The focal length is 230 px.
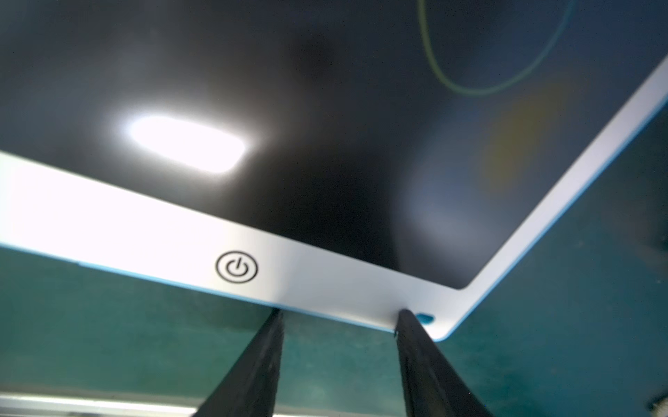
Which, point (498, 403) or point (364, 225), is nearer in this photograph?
point (364, 225)

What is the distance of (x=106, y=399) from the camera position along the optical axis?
0.360 feet

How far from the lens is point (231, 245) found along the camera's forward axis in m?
0.076

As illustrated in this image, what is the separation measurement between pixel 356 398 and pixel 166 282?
0.383 feet

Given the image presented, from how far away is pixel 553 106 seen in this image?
0.065m

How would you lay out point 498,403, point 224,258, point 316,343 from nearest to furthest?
point 224,258, point 316,343, point 498,403

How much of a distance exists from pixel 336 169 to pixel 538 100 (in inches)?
2.29

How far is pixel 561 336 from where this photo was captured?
0.125m

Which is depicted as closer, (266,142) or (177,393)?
(266,142)

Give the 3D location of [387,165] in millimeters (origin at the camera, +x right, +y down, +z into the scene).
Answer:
(17, -11, 70)

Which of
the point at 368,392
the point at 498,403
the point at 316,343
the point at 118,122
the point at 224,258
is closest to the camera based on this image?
the point at 118,122

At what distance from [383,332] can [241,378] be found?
0.220 ft

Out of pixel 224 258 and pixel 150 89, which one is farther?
pixel 224 258

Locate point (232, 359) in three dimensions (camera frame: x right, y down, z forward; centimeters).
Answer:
(-4.5, 6.6, 10.6)

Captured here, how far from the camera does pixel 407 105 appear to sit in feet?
0.202

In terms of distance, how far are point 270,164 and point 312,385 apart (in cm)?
11.4

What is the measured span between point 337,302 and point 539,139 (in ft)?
0.277

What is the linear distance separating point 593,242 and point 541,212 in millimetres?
37

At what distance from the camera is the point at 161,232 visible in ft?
0.221

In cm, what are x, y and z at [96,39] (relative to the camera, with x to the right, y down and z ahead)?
(-4.9, -3.2, 4.8)

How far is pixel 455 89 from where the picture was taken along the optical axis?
0.199 feet

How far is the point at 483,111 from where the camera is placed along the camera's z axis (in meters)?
0.064

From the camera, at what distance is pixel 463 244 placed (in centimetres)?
8.7
